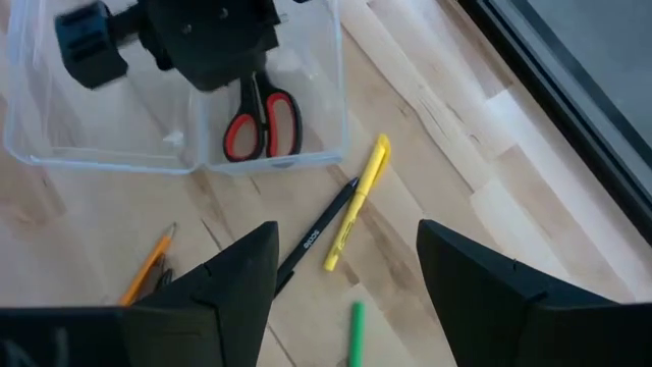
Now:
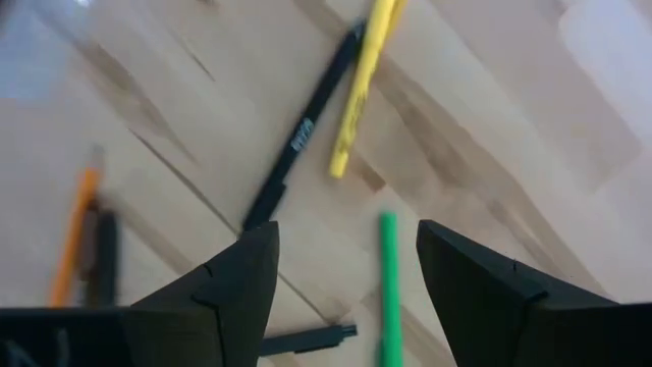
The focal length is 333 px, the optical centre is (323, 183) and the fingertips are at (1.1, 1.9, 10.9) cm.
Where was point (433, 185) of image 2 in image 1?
[391, 287]
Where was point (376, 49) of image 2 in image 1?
[363, 195]
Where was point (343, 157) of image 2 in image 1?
[335, 258]
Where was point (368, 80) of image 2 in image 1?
[356, 212]
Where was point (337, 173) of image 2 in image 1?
[330, 268]
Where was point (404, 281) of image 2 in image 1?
[365, 357]
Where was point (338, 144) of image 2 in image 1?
[333, 249]
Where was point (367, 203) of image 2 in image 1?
[346, 292]
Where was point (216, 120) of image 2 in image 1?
[257, 220]
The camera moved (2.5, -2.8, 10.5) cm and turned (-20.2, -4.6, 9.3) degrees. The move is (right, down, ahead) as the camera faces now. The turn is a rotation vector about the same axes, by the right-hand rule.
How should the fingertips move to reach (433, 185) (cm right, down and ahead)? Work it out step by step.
In image 1: (391, 287)
Lens distortion: small
Without the rotation = (391, 287) rotated by (20.2, 4.6, -9.3) degrees = (423, 154)
Shift in y = 154 - 185 = -31 px
Pixels from centre = 154 - 183 = -29 px
Depth = (focal length * move down - pixels from centre * move ahead) / shift = (333 * (-2.8) - (-29) * 10.5) / (-31) = (-932.4 - (-304.5)) / (-31) = -627.9 / (-31) = 20.3 cm
Right of the camera = (x - centre x) * depth / focal length = (433 - 323) * 20.3 / 333 = 6.7 cm
Down from the camera = (y - centre y) * depth / focal length = (185 - 183) * 20.3 / 333 = 0.1 cm
From the fingertips = (right, down, depth) - fingertips = (6.7, 0.1, 20.3) - (1.1, 1.9, 10.9) = (5.6, -1.8, 9.4) cm
Between the fingers? no
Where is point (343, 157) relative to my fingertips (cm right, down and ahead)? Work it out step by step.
In image 1: (335, 258)
Lens distortion: small
Without the rotation = (335, 258) rotated by (20.2, 4.6, -9.3) degrees = (364, 135)
Shift in y = 135 - 157 = -22 px
Pixels from centre = 135 - 183 = -48 px
Depth = (focal length * move down - pixels from centre * move ahead) / shift = (333 * (-2.8) - (-48) * 10.5) / (-22) = (-932.4 - (-504)) / (-22) = -428.4 / (-22) = 19.5 cm
Right of the camera = (x - centre x) * depth / focal length = (343 - 323) * 19.5 / 333 = 1.2 cm
Down from the camera = (y - centre y) * depth / focal length = (157 - 183) * 19.5 / 333 = -1.5 cm
From the fingertips = (right, down, depth) - fingertips = (1.2, -1.5, 19.5) - (1.1, 1.9, 10.9) = (0.1, -3.4, 8.6) cm
Between the fingers? no
